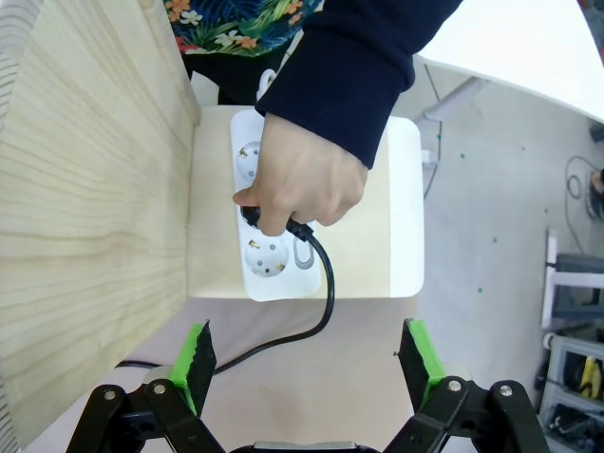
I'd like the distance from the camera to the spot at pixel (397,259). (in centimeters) about 35.6 cm
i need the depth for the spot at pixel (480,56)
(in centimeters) about 47.5 cm
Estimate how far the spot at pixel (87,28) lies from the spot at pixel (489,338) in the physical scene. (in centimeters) about 172.9 cm
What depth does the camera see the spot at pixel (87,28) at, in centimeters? about 9.6 cm
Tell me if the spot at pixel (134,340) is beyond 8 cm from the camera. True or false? true
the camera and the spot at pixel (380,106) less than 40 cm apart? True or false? true
